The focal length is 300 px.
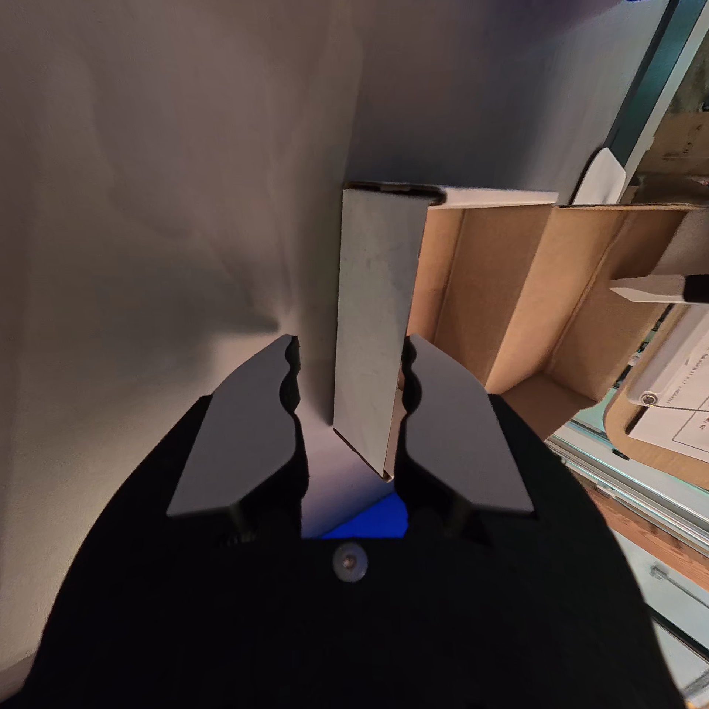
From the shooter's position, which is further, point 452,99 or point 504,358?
point 504,358

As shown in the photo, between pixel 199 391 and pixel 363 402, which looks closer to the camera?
pixel 199 391

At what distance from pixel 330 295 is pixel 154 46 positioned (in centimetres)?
10.2

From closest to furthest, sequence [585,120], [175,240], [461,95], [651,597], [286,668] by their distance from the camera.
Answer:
[286,668]
[175,240]
[461,95]
[585,120]
[651,597]

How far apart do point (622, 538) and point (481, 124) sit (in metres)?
5.498

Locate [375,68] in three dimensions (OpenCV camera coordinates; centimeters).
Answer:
(0.9, -11.6, 12.1)

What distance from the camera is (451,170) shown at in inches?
6.92

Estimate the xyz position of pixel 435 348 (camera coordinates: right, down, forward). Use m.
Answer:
(0.031, -0.002, 0.116)

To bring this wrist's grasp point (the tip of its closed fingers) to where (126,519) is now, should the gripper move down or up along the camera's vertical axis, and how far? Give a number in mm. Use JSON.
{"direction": "down", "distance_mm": 40}

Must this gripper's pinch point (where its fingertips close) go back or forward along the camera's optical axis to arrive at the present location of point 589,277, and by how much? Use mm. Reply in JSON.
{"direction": "forward", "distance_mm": 85}

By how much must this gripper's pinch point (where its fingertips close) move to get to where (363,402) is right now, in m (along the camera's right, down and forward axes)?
(0.007, 0.034, 0.021)

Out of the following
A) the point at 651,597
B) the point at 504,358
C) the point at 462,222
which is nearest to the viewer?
the point at 462,222

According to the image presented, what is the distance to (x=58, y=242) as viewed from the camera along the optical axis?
0.279 ft

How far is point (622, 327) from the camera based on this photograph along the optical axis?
231 millimetres

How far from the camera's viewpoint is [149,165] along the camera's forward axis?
0.090 m

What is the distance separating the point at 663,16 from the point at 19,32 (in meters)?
0.457

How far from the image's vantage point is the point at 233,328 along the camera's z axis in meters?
0.131

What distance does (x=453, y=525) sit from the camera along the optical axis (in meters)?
0.066

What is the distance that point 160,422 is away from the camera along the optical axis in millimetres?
129

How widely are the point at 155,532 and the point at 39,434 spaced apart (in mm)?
82

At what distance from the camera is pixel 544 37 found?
176 millimetres

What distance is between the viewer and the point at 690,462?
0.297 metres

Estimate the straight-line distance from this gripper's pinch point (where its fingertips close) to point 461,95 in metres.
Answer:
0.142

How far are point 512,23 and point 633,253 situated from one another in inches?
6.58

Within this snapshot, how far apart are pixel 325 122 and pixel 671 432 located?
40.5cm

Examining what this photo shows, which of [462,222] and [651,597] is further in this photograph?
[651,597]

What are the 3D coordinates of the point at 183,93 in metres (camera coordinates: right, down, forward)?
(-0.051, -0.078, 0.088)
